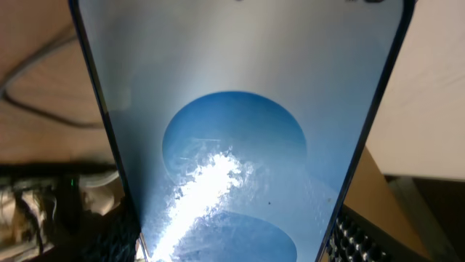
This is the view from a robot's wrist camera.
[INFO] EE-frame vertical error the phone: Up 2.2 inches.
[INFO] the phone z-depth: 2.5 inches.
[INFO] the phone side-to-side offset: Right 0.1 inches.
